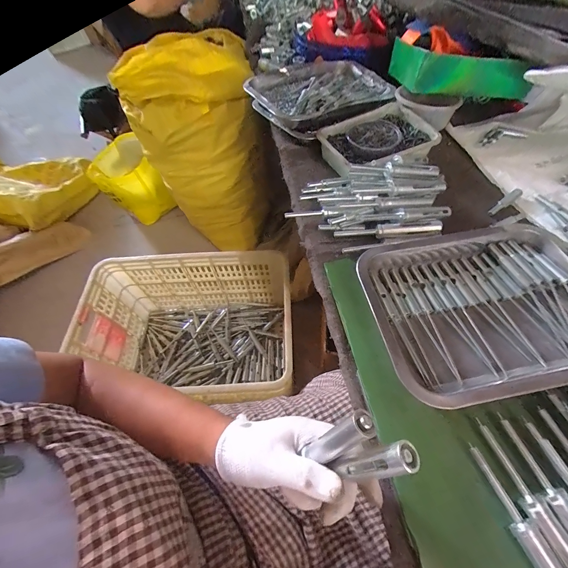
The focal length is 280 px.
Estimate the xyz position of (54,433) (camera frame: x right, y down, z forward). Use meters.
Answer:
(-0.146, 0.095, 0.179)

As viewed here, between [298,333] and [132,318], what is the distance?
559mm

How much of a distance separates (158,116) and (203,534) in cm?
75.0

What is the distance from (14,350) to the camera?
0.250m

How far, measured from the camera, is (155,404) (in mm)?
299

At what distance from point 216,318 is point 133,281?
28.6cm

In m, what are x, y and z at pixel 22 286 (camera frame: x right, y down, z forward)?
(-1.356, 0.011, 1.458)

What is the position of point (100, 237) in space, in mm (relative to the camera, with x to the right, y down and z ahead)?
(-910, -230, 1394)

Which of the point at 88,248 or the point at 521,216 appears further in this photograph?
the point at 88,248

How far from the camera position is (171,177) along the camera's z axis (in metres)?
0.868

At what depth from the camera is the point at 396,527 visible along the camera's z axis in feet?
0.775

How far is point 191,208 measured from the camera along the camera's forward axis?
40.06 inches

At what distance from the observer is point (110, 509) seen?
0.557ft

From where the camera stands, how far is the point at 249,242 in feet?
3.667

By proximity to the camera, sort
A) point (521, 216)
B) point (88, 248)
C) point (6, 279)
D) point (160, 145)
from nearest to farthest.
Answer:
point (521, 216) < point (160, 145) < point (6, 279) < point (88, 248)

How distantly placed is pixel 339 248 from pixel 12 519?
370mm

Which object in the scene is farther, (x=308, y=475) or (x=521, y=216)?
(x=521, y=216)

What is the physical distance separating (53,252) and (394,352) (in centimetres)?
141.2

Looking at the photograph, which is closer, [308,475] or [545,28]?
[308,475]

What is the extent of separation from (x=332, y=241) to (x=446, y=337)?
0.184 meters

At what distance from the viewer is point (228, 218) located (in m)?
1.028

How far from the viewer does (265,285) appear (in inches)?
36.11

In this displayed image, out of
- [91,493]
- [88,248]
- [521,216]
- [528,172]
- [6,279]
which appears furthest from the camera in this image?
[88,248]
